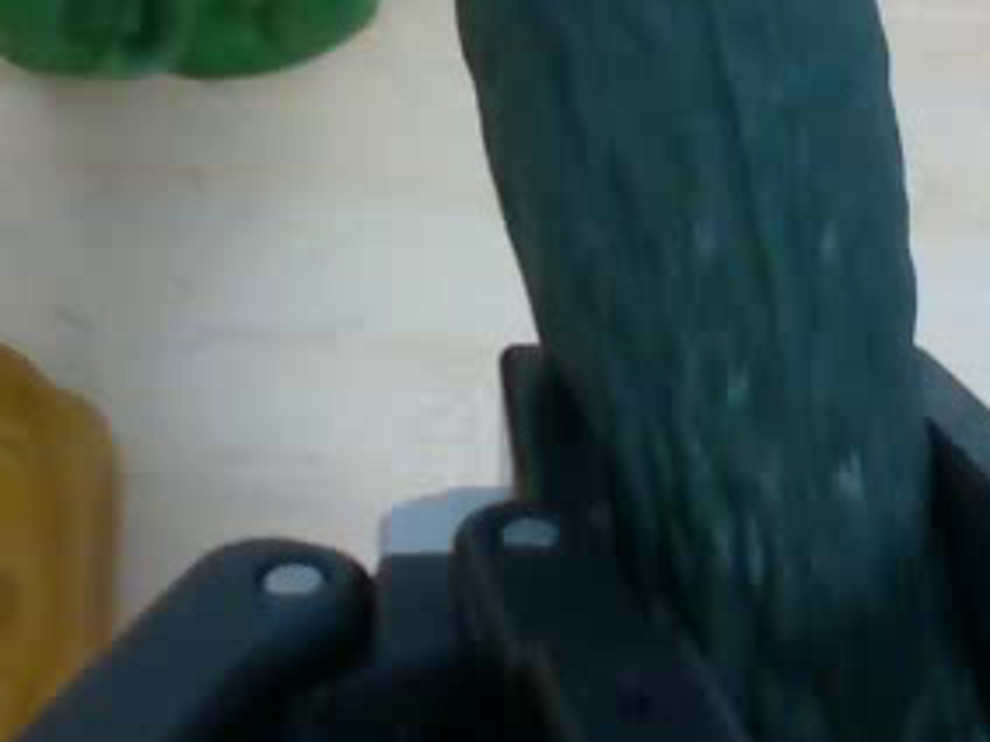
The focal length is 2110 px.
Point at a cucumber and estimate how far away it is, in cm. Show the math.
Pixel: (676, 47)
Opposite edges: (482, 113), (882, 47)
Size in the image = sqrt((882 - 482)**2 + (113 - 47)**2) = 405 px
Physical size ~ 3.3 cm
Distance from the camera = focal length * physical size / size in the image = 2110 * 3.3 / 405 = 17.2 cm
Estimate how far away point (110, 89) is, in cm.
36.4
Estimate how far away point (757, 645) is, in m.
0.158
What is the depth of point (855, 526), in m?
0.161
